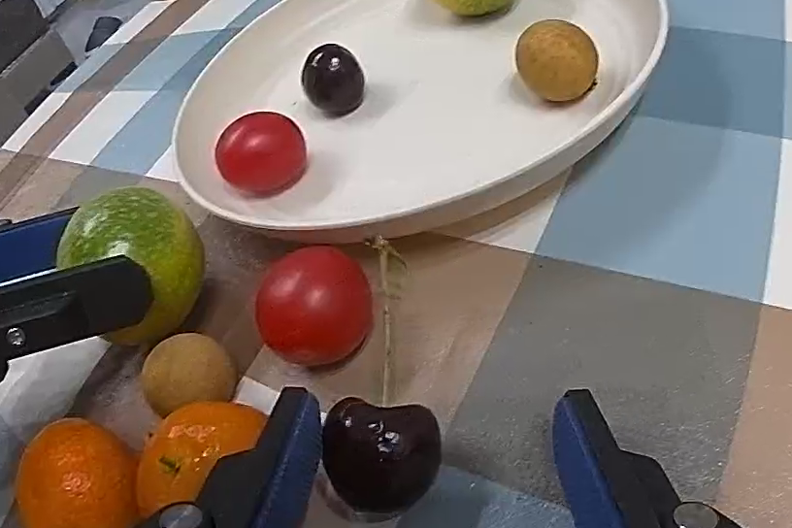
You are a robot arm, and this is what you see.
If a push sent the large green fruit at <141, 225> sliding toward the red tomato at <313, 300>, which direction would it head from the camera's viewpoint, right or left?
Answer: right
Suppose you stand behind the camera facing the same way. Which shoulder, right or left, is the large green fruit at <141, 225> farther from?
Answer: right
